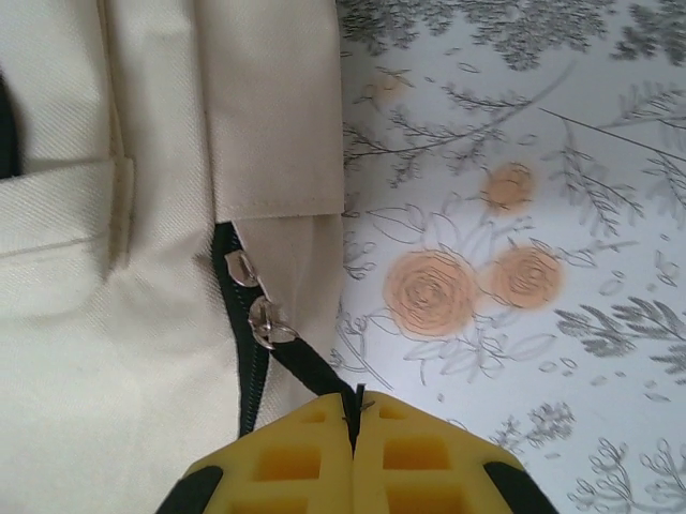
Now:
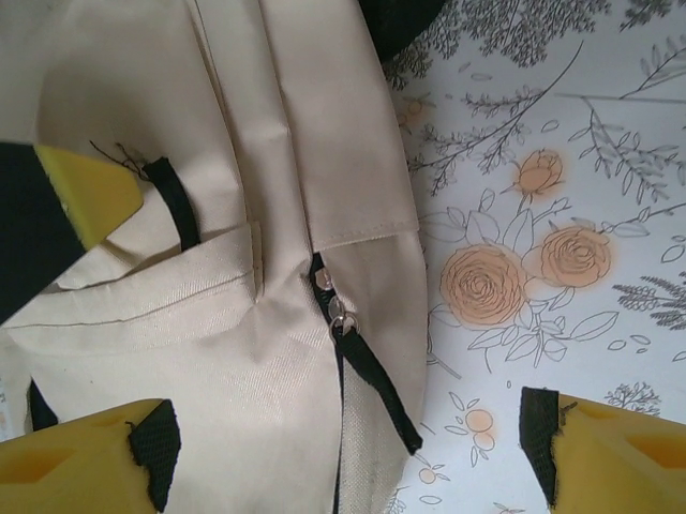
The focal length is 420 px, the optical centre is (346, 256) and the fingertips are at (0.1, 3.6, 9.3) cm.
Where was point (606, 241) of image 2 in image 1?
[557, 267]
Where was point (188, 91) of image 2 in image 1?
out of view
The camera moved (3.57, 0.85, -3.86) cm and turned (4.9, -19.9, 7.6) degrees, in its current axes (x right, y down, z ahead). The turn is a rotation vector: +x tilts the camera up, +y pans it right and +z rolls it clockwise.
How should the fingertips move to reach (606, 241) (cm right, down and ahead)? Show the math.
Match in image 1: (557, 267)
Lens distortion: small
Corrected for the turn = (557, 267) rotated by (-4.9, 19.9, -7.6) degrees = (793, 264)
Parallax in x = 793 − 606 = 187 px
Pixels from centre = 793 − 346 = 447 px
Depth = (focal length × move right − pixels from centre × move ahead) ÷ parallax = (420 × 3.57 − 447 × (-3.86)) ÷ 187 = (1499.4 − (-1725.42)) ÷ 187 = 3224.82 ÷ 187 = 17.2 cm
Right of the camera = (x − centre x) × depth ÷ focal length = (606 − 346) × 17.2 ÷ 420 = 10.6 cm
Down from the camera = (y − centre y) × depth ÷ focal length = (241 − 256) × 17.2 ÷ 420 = -0.6 cm
Offset = (right, down, depth) − fingertips = (10.6, -0.6, 17.2) − (0.1, 3.6, 9.3) = (10.5, -4.2, 7.9) cm
Is that point where the fingertips would close? no
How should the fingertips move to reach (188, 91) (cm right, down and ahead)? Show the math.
Match in image 1: out of view, so can't triangulate
Estimated depth ≈ 18.7 cm
Right of the camera = (x − centre x) × depth ÷ focal length = (188 − 346) × 18.7 ÷ 420 = -7.0 cm
Down from the camera = (y − centre y) × depth ÷ focal length = (91 − 256) × 18.7 ÷ 420 = -7.3 cm
Offset = (right, down, depth) − fingertips = (-7.0, -7.3, 18.7) − (0.1, 3.6, 9.3) = (-7.1, -10.9, 9.4) cm
Is that point where the fingertips would close? no
